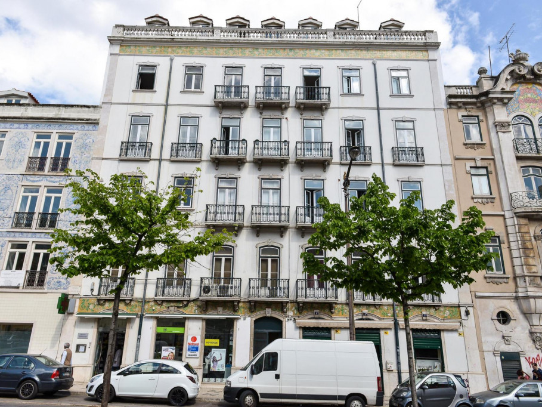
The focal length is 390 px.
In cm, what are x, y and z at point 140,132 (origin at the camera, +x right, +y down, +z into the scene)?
(-759, -414, 2270)

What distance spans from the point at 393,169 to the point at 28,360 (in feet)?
62.5

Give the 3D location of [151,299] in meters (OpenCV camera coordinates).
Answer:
(-6.03, 4.84, 19.63)

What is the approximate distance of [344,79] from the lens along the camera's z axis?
942 inches

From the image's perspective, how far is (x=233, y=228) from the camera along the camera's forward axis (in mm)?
20686

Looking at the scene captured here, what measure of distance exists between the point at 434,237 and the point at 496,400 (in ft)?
21.7

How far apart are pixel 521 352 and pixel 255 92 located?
63.6 ft

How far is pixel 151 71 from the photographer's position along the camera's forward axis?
78.4ft

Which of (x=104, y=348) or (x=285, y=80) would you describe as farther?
(x=285, y=80)

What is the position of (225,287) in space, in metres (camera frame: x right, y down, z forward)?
(-2.31, 4.24, 19.68)

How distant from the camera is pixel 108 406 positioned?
12936 mm

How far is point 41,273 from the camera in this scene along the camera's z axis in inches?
789

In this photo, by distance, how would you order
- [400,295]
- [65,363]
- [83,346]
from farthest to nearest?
[83,346], [65,363], [400,295]

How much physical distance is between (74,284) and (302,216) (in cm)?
1218

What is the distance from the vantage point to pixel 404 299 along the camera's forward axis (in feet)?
36.8

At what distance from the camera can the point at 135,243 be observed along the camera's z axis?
1277 cm

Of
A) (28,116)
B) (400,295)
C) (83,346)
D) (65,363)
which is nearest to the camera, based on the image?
(400,295)

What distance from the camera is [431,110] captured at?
76.1ft

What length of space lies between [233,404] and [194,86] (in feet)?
57.4

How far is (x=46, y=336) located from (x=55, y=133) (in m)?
11.2

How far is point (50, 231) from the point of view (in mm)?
20487

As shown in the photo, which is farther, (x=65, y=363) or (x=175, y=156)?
(x=175, y=156)

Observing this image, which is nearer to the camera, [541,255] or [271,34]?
[541,255]
